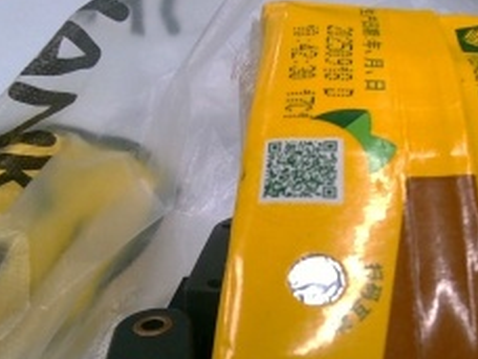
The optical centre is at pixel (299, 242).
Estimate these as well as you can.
Q1. Estimate the camera-relative 3D coordinates of the printed barcode label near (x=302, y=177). Units: centimeters. Axes: x right, y down, z forward.
A1. (0.1, -1.0, 7.3)

